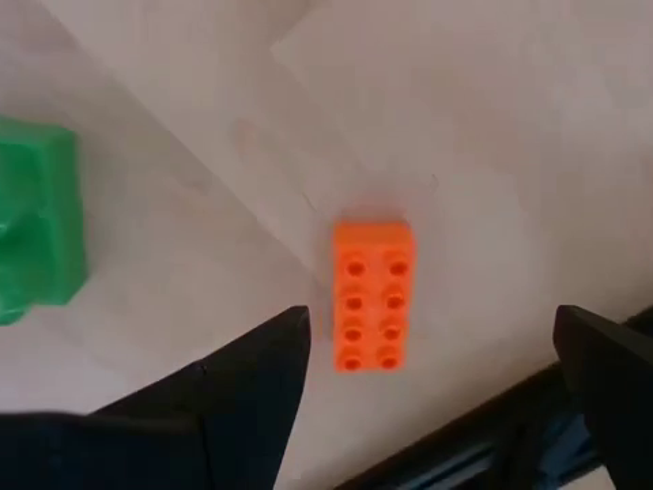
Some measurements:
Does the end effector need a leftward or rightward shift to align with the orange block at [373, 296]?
left
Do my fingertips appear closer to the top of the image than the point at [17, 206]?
no
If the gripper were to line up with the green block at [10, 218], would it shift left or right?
left
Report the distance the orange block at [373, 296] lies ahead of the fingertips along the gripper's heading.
0.062 m
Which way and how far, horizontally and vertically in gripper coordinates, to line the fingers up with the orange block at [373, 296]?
left 0.017 m and down 0.024 m
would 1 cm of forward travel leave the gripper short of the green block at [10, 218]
yes
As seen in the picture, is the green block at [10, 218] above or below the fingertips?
above
